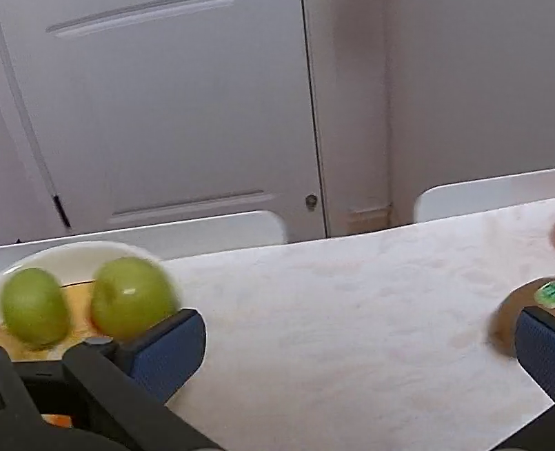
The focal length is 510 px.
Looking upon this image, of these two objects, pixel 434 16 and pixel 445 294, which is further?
pixel 434 16

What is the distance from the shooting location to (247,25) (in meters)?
1.15

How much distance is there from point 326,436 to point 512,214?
24.2 centimetres

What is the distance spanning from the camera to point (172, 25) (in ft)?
3.74

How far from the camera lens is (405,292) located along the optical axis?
35.7cm

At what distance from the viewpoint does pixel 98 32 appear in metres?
1.14

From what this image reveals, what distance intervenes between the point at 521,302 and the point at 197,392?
21.1 centimetres

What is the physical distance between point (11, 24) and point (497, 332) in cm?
127.3

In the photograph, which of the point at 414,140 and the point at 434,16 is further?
the point at 414,140

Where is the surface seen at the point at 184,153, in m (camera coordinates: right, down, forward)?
(-0.252, -0.189, 1.356)

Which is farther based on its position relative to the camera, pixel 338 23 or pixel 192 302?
pixel 338 23

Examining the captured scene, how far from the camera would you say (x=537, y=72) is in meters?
0.48

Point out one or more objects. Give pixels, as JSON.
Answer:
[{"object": "bowl", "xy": [23, 261]}, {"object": "kiwi", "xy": [528, 297]}]

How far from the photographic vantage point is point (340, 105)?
4.232 feet

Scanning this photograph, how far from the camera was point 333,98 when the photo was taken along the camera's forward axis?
50.31 inches

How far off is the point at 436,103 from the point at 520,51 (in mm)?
365

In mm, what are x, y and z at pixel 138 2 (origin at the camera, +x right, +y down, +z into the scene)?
(-343, -512, 1100)

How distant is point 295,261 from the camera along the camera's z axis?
0.40m
